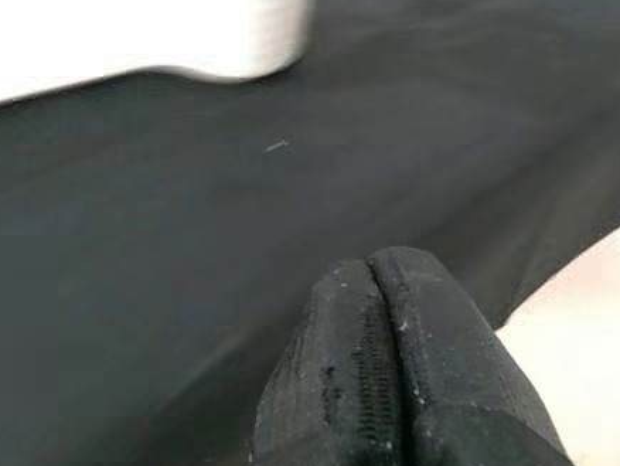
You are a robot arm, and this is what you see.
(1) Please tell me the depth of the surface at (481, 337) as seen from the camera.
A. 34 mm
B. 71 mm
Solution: B
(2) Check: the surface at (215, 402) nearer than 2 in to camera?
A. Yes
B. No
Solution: B
